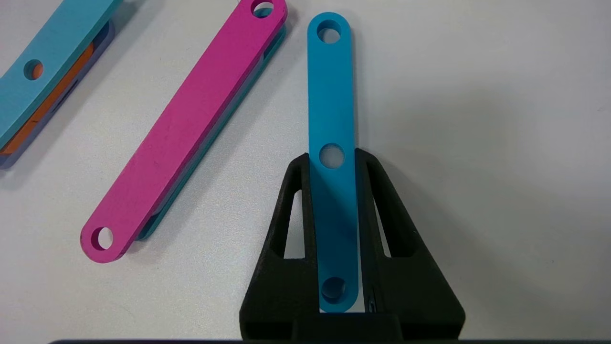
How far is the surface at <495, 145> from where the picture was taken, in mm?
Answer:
I'd say 123 millimetres.
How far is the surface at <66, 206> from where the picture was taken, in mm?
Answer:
I'd say 138 millimetres.
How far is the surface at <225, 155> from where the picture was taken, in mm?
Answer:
I'd say 133 millimetres.
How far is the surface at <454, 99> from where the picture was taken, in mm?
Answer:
I'd say 127 millimetres.
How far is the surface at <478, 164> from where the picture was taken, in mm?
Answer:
I'd say 123 millimetres.
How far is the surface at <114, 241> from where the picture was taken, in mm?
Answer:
I'd say 122 millimetres.
